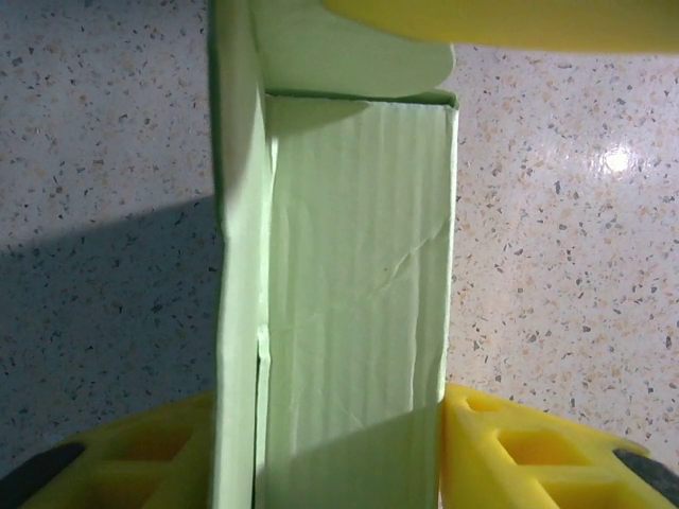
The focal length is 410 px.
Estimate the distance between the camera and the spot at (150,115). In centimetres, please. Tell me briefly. Close to 18.0 cm.
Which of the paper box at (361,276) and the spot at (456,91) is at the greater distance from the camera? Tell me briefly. Probably the spot at (456,91).
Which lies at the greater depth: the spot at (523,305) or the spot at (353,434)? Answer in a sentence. The spot at (523,305) is deeper.
